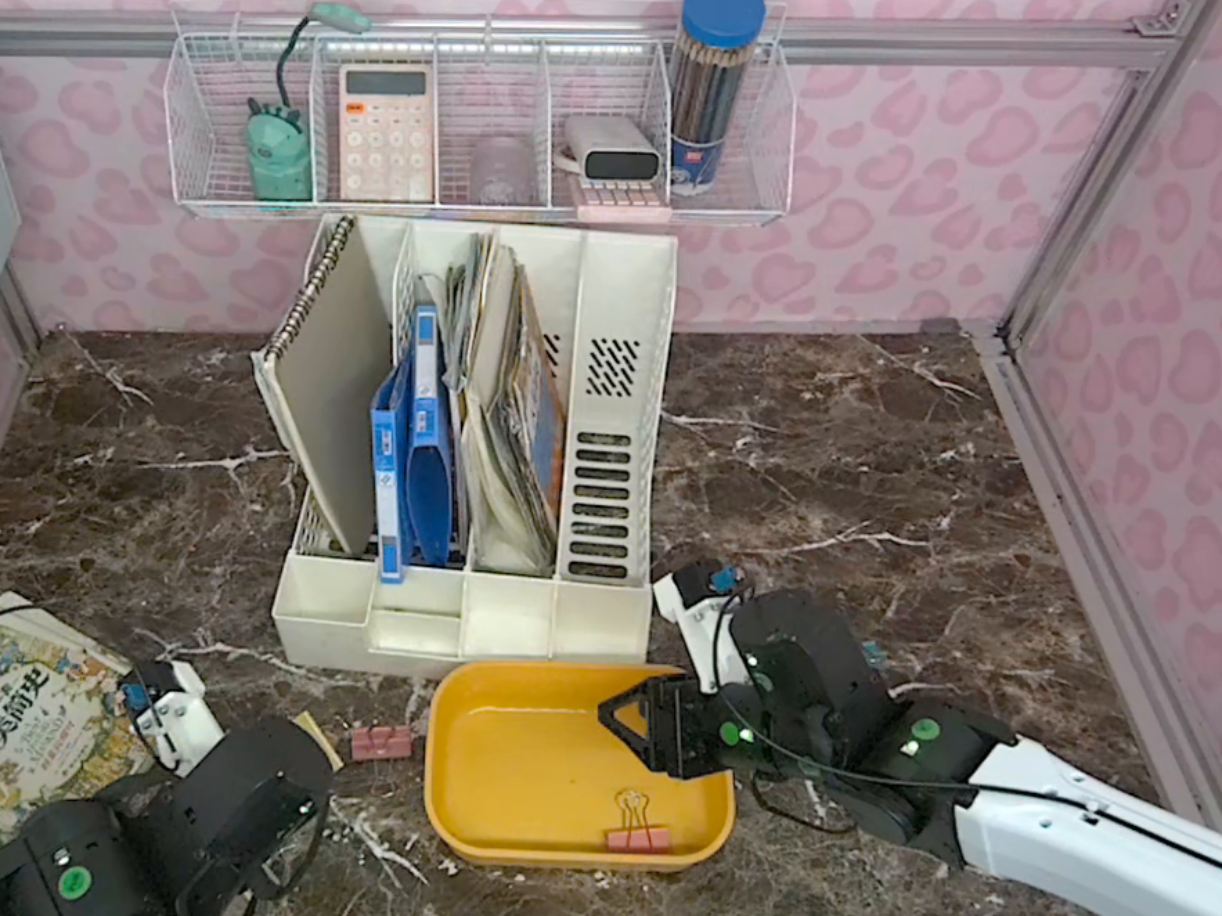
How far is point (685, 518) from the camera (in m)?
1.07
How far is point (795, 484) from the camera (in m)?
1.09
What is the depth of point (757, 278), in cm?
122.2
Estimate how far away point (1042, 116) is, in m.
1.06
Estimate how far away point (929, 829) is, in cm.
58.0
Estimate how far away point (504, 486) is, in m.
0.92
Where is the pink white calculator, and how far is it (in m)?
(385, 129), 0.968 m
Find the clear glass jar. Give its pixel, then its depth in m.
(501, 169), 0.972 m
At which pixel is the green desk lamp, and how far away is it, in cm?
(278, 148), 92.6 cm
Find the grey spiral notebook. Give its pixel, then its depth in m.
(320, 357), 0.868 m
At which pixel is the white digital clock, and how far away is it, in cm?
(608, 154), 90.2 cm
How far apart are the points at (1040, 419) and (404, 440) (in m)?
0.79
